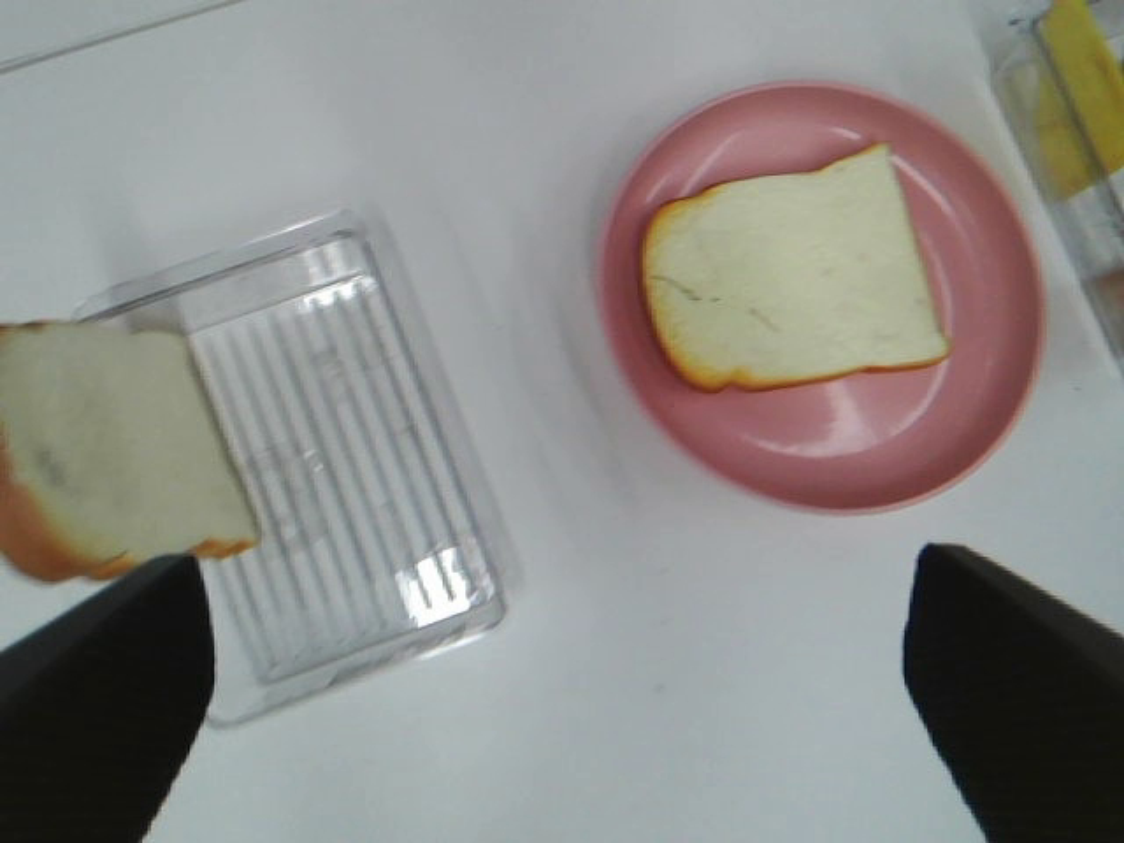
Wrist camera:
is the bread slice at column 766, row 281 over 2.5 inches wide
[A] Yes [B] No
A
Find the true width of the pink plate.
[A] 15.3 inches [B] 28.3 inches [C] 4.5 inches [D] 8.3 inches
D
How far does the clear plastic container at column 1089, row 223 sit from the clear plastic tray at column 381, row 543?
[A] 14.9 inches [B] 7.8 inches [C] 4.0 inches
A
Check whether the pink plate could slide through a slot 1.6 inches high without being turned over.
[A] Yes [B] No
A
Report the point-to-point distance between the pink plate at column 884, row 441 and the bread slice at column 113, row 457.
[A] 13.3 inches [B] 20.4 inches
A
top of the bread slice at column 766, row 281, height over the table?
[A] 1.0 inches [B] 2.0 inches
A
